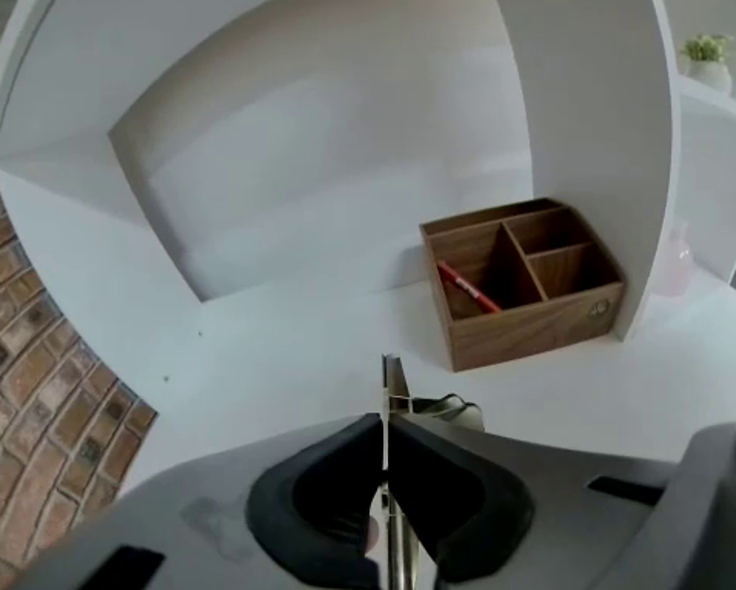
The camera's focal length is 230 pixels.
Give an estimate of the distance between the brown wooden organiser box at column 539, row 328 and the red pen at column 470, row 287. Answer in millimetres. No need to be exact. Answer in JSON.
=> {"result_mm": 83}
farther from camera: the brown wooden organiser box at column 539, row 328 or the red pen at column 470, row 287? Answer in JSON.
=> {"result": "red pen"}
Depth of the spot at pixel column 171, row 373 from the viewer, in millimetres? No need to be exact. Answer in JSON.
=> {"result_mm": 341}
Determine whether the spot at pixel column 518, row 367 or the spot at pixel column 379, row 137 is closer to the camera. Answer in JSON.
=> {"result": "spot at pixel column 518, row 367"}
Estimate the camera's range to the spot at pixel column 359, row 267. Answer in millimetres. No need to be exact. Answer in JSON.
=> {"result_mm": 382}
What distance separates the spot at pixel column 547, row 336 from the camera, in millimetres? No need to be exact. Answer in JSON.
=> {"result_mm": 193}
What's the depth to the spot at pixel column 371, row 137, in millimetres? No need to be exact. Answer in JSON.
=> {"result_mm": 361}
